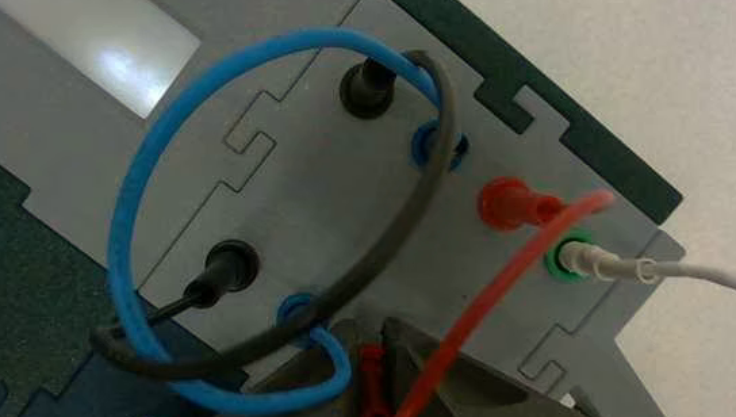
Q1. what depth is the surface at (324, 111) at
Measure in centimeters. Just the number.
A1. 14.8

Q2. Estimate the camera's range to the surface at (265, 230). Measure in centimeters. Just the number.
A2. 14.9

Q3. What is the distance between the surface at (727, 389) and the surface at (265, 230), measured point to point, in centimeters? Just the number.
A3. 13.9

